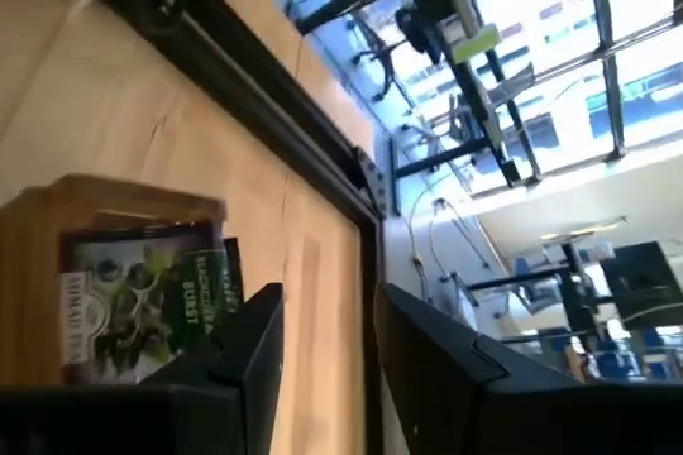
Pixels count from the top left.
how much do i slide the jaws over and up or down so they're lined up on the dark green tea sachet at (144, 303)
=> left by 61 mm, then down by 15 mm
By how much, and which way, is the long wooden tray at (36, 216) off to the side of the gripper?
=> left by 93 mm
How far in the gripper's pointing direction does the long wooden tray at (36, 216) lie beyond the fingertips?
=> 25 mm
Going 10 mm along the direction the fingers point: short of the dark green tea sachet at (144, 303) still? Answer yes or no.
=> yes
